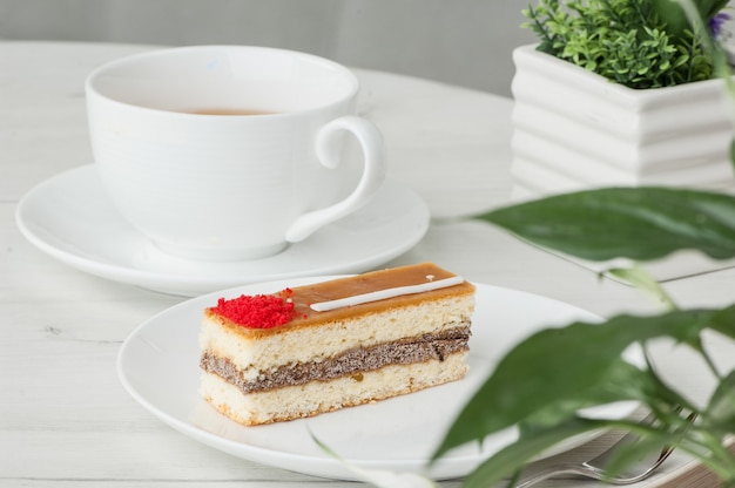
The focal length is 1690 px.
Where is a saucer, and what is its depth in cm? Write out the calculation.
Location: (140, 263)
Edges: (24, 235), (415, 242)
Apparent span = √((415 − 24)² + (242 − 235)²) = 391 px
Real span ≈ 15.3 cm
Distance from the camera = focal length × real span ÷ apparent span = 1690 × 15.3 ÷ 391 = 66.1 cm
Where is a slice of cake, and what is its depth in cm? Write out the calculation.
Location: (336, 343)
Edges: (204, 371), (470, 314)
Apparent span = √((470 − 204)² + (371 − 314)²) = 272 px
Real span ≈ 8.8 cm
Distance from the camera = focal length × real span ÷ apparent span = 1690 × 8.8 ÷ 272 = 54.7 cm
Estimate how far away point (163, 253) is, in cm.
65.6
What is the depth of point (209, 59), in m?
0.710
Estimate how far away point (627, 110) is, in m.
0.626
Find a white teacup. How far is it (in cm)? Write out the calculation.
Location: (229, 147)
Edges: (90, 133), (384, 161)
Apparent span = √((384 − 90)² + (161 − 133)²) = 295 px
Real span ≈ 11.0 cm
Distance from the camera = focal length × real span ÷ apparent span = 1690 × 11.0 ÷ 295 = 63.0 cm
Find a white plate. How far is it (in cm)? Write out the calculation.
Location: (346, 428)
Edges: (135, 397), (628, 404)
Apparent span = √((628 − 135)² + (404 − 397)²) = 493 px
Real span ≈ 15.5 cm
Distance from the camera = focal length × real span ÷ apparent span = 1690 × 15.5 ÷ 493 = 53.1 cm
